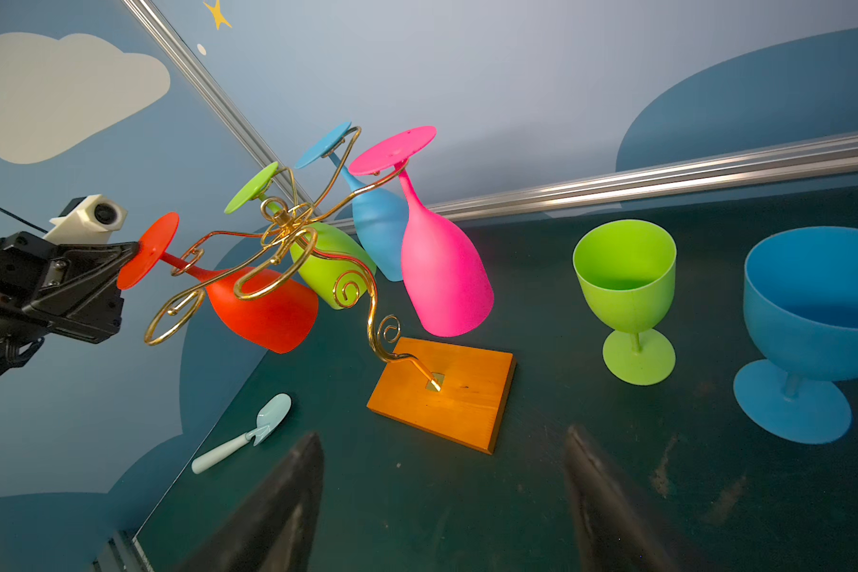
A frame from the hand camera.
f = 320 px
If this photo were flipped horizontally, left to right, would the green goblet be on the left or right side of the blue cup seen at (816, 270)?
Right
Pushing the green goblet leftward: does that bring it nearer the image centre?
Yes
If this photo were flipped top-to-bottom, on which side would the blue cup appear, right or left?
Right
